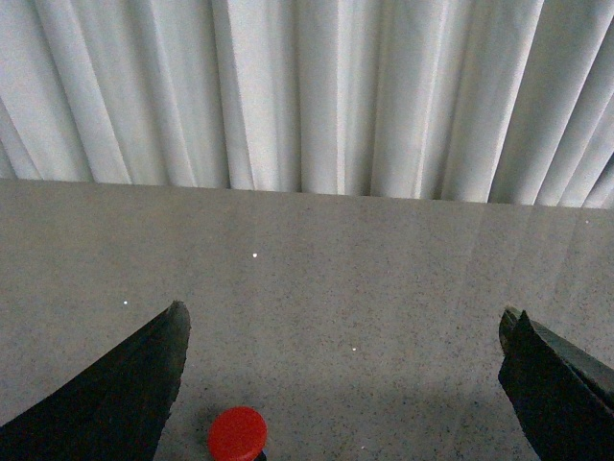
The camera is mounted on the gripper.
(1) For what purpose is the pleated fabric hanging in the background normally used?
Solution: Screening off an area or blocking light.
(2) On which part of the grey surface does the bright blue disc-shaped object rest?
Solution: The disc is red, not blue; it is near the bottom edge.
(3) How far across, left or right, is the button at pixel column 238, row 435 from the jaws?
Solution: Looks like 0.052 m left.
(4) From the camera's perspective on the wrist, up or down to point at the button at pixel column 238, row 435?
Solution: Looks like down.
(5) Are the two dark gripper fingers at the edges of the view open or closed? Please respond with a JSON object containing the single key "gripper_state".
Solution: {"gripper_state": "open"}
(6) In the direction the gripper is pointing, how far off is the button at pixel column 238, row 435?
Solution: It's 0.068 m.
